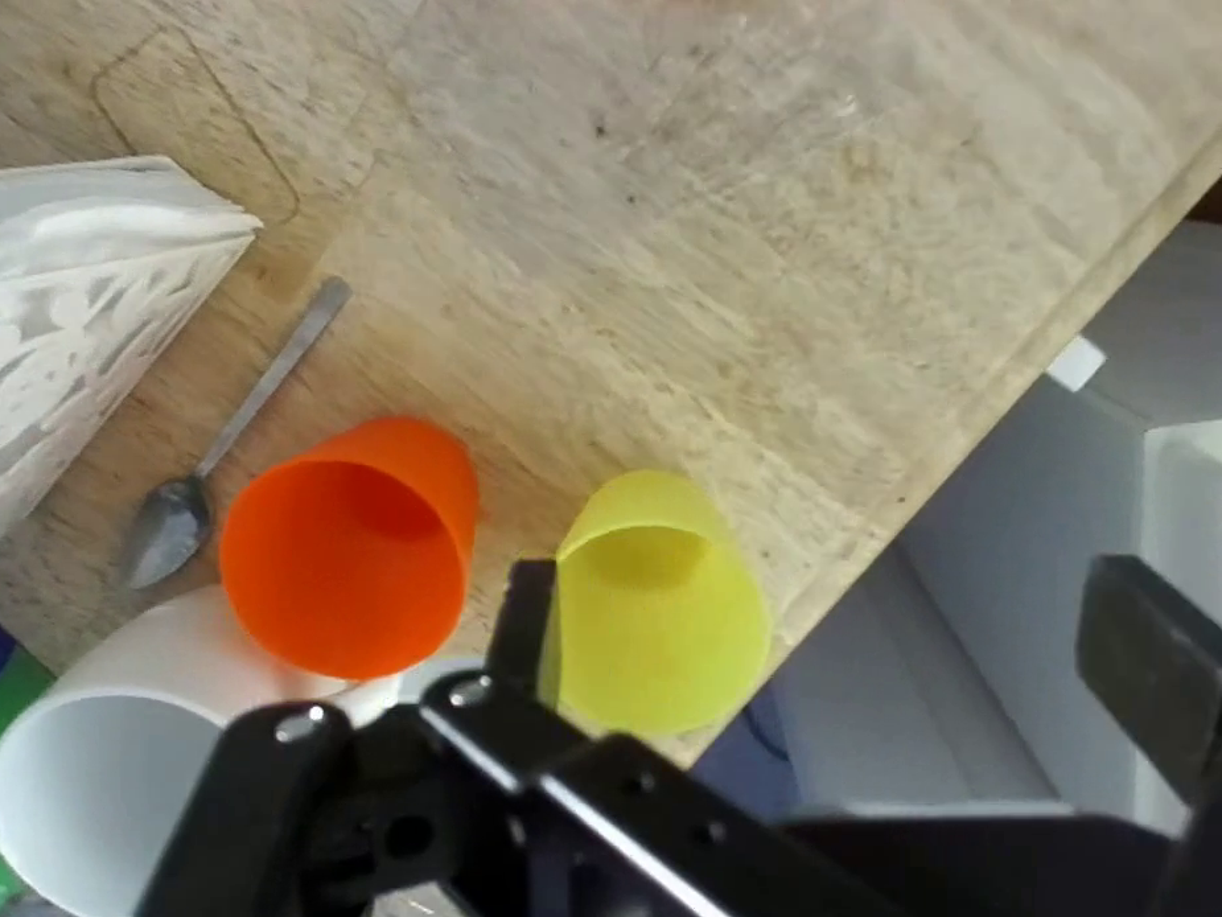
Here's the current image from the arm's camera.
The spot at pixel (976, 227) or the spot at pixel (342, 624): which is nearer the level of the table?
the spot at pixel (976, 227)
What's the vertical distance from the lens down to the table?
0.357 m
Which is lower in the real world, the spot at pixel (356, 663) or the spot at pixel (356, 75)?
the spot at pixel (356, 75)
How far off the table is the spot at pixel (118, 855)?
0.097 m
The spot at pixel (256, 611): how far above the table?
0.083 m
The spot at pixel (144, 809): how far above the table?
0.079 m
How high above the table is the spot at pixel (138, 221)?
0.073 m
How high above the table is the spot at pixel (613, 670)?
0.060 m
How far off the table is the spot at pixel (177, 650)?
0.086 m
